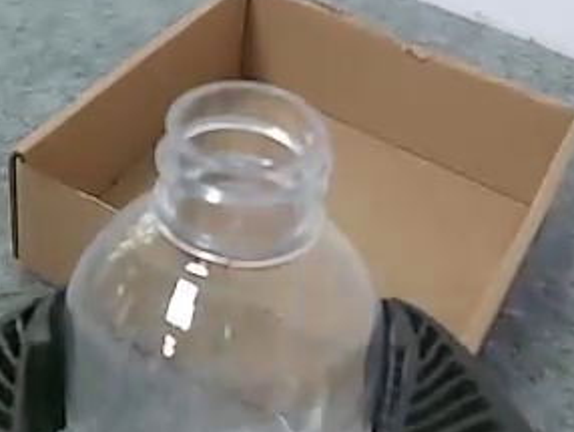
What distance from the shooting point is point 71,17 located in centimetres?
44.9

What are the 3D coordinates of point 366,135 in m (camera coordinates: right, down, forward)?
(0.036, -0.036, 0.412)

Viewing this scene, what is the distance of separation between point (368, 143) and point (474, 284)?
0.09 m

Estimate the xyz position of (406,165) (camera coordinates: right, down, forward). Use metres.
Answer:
(0.052, -0.022, 0.400)

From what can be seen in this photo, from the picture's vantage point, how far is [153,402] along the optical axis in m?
0.12

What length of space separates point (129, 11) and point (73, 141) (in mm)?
169

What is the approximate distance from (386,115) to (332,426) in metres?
0.29

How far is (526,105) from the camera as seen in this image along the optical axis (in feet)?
1.21

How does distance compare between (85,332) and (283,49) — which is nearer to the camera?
(85,332)

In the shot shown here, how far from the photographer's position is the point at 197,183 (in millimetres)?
111

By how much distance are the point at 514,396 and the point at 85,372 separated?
229mm

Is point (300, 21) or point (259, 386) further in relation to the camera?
point (300, 21)

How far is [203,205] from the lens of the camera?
11.2 centimetres

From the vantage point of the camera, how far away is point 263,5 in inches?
15.67

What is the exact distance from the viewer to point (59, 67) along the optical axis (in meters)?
0.42

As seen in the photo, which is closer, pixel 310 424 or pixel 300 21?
pixel 310 424

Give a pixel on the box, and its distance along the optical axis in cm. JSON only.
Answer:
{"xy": [480, 260], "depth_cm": 36.4}

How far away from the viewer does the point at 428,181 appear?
39.4 centimetres
